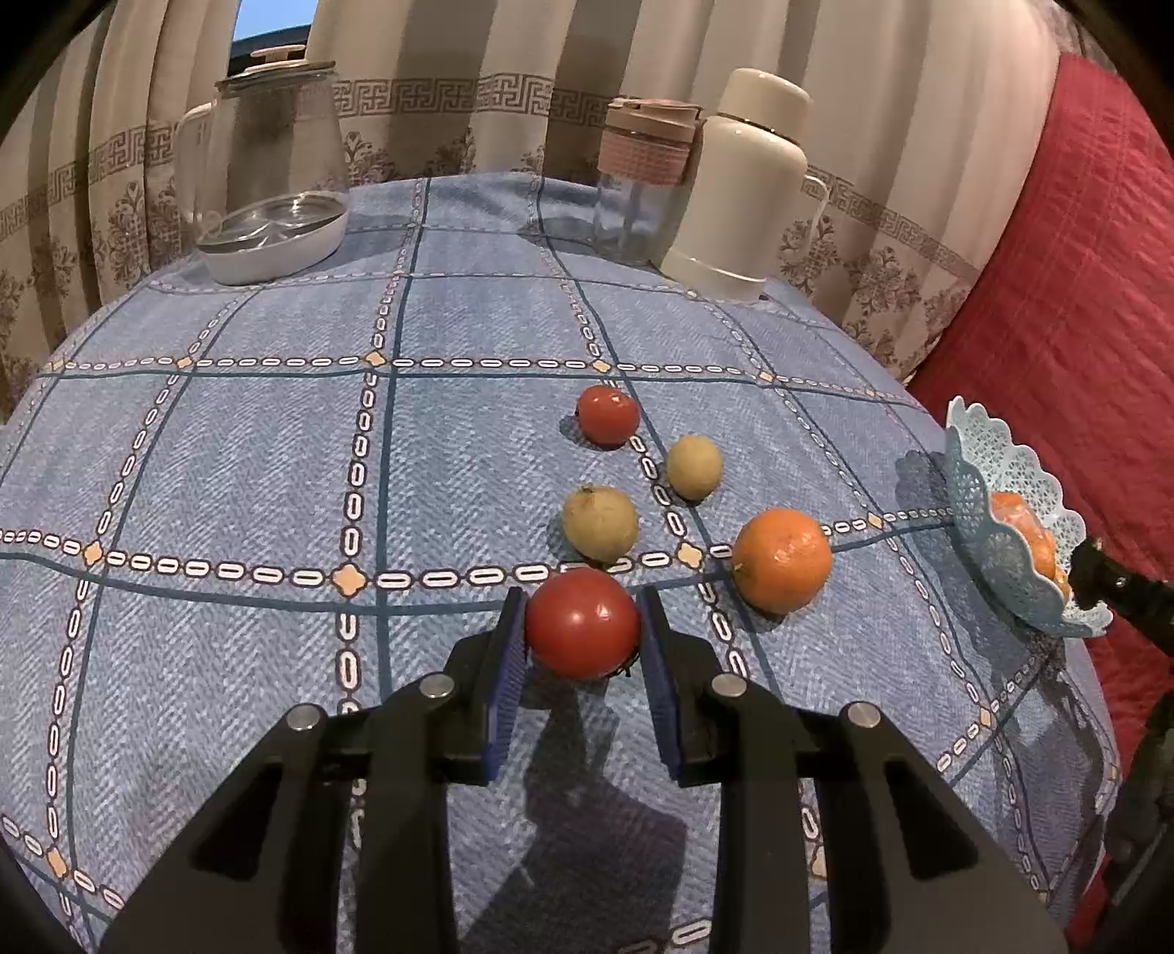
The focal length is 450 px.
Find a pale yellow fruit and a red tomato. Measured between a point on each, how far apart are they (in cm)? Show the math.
Pale yellow fruit: pixel (601, 525), depth ≈ 15.2 cm
Red tomato: pixel (580, 617), depth ≈ 10.5 cm
Offset across the image ≈ 1.9 cm
Depth offset = 15.2 - 10.5 = 4.7 cm
Total distance = √(offset across the image² + depth offset²) = √(1.9² + 4.7²) = 5.1 cm
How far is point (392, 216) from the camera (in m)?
0.379
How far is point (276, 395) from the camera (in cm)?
18.4
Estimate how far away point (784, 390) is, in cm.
28.7
